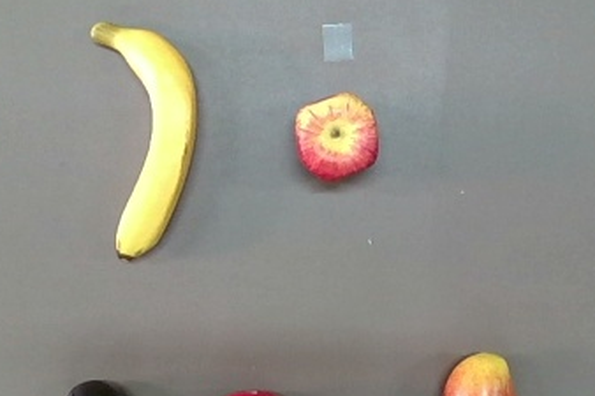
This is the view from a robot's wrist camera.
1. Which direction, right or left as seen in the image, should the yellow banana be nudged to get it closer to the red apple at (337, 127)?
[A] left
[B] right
B
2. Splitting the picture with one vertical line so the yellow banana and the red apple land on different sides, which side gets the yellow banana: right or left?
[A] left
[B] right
A
